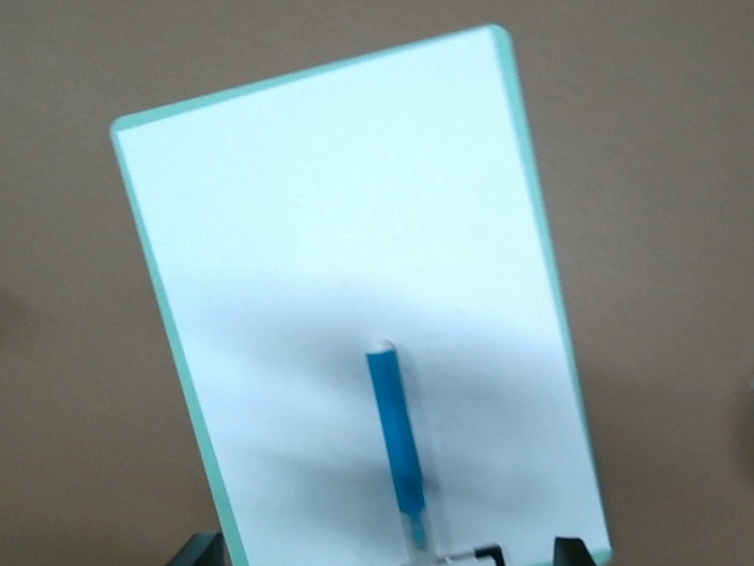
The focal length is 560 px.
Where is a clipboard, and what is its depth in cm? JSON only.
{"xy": [355, 214], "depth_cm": 30.8}
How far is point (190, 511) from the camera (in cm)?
33.3
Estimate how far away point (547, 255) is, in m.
0.308
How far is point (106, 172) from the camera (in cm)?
31.0
